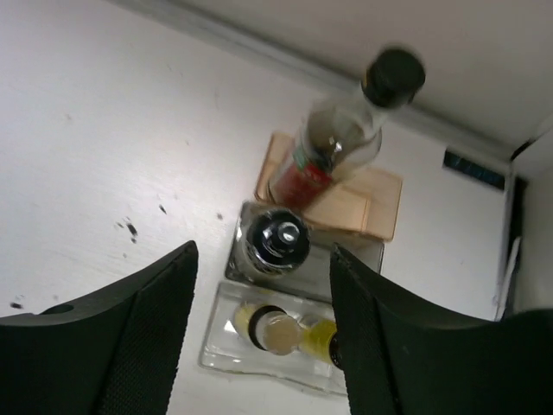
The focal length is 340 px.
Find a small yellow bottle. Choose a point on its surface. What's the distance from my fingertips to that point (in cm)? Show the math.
Where the fingertips would meet: pixel (262, 250), depth: about 14.9 cm
Small yellow bottle: pixel (320, 341), depth: about 31.2 cm
Forward = object depth - fingertip depth = 31.2 - 14.9 = 16.3 cm
Right of the fingertips: about 4.6 cm
Down from the fingertips: about 10.2 cm
Straight-line distance = sqrt(forward^2 + right^2 + down^2) = sqrt(16.3^2 + 4.6^2 + 10.2^2) = 19.8 cm
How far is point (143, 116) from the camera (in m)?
0.407
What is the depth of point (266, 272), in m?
0.301
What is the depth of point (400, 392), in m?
0.068
